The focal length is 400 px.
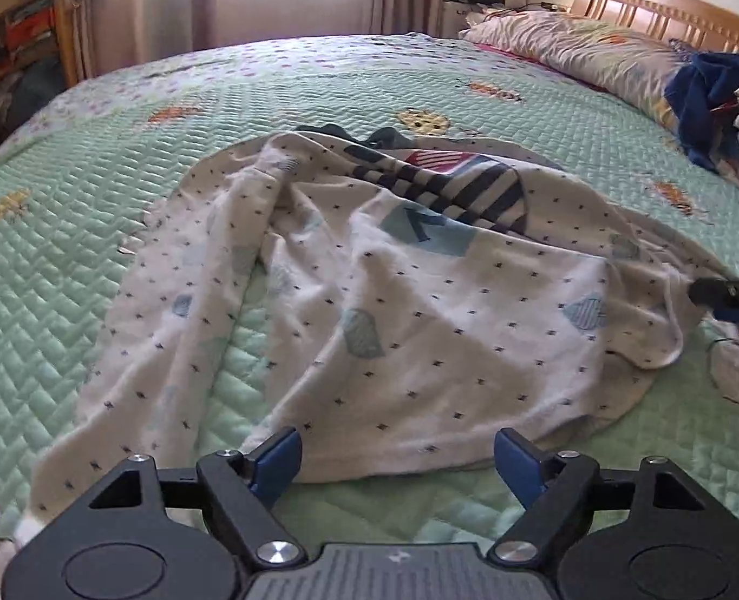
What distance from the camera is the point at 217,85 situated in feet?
2.28

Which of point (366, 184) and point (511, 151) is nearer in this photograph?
point (366, 184)

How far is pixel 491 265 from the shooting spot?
0.799ft

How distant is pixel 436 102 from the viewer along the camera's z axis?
57.7cm

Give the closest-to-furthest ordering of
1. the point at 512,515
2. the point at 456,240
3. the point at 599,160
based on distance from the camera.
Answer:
the point at 512,515
the point at 456,240
the point at 599,160

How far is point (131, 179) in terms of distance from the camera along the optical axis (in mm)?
377

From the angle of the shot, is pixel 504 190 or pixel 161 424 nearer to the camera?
pixel 161 424

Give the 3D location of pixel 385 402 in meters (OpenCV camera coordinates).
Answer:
(0.007, 0.048, 0.184)

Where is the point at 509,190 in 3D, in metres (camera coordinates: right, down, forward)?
(0.106, -0.087, 0.292)

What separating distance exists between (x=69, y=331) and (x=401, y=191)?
0.864ft

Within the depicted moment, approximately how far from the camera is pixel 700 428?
175 mm

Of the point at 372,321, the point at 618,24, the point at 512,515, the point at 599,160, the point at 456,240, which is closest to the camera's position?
the point at 512,515

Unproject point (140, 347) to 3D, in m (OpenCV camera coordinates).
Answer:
(-0.134, 0.024, 0.208)

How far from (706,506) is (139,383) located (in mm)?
225

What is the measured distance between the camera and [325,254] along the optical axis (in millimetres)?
251

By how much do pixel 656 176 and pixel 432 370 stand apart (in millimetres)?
526

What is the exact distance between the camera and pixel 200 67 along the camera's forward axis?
90.4cm

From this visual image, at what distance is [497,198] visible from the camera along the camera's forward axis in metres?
0.29

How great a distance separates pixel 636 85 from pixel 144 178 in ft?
3.60

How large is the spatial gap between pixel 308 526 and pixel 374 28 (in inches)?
97.97

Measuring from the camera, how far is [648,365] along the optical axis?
0.20 meters

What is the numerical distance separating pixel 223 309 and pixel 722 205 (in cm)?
68.9

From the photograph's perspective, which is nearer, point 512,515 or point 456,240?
point 512,515
